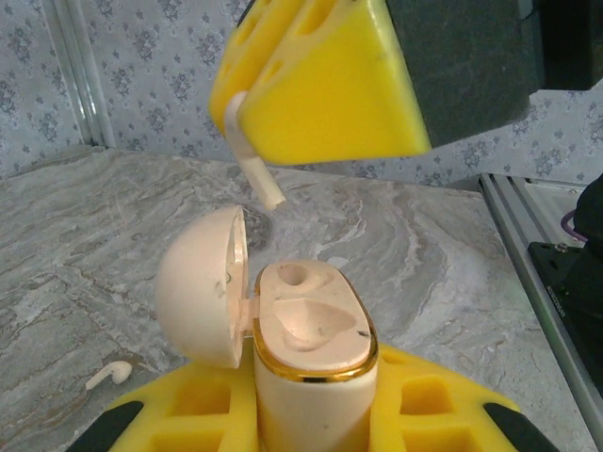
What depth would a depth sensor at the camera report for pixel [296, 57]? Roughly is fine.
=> Somewhere near 6 centimeters.
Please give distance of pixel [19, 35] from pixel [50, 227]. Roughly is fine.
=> My estimate is 33 centimeters.
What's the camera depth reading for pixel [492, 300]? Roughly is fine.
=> I'd say 37 centimeters.
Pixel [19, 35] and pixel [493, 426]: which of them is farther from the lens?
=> Pixel [19, 35], by depth.
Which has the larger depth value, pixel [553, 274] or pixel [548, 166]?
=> I'd go with pixel [548, 166].
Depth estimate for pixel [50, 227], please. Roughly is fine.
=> About 44 centimeters.
